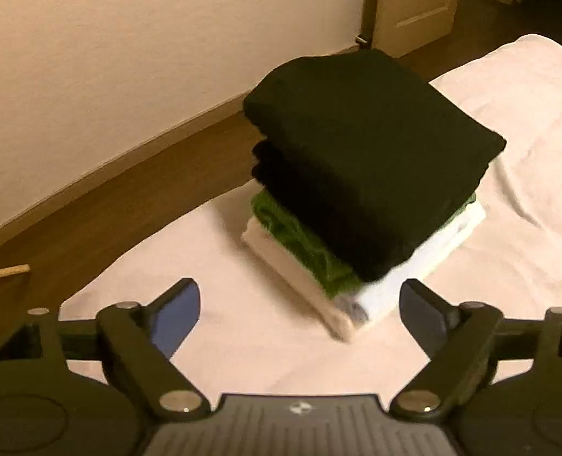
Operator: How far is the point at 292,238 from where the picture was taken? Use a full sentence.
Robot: From the lens, the point at 292,238 is about 44.5 cm away.
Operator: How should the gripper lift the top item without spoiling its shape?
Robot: Slide one finger under the folded edge, close gently and lift it slowly while keeping it level.
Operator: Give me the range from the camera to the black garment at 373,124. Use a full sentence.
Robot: The camera sees the black garment at 373,124 at a depth of 38.8 cm.
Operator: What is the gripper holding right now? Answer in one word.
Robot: Nothing
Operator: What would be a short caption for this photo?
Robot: Folded fabrics in a neat stack
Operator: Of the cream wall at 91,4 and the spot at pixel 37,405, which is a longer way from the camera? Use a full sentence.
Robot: Comparing how far the cream wall at 91,4 and the spot at pixel 37,405 are from the camera, the farther is the cream wall at 91,4.
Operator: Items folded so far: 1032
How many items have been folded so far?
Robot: 1032 items
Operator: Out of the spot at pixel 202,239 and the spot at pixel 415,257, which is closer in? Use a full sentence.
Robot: Of the spot at pixel 202,239 and the spot at pixel 415,257, the camera is closer to the spot at pixel 415,257.
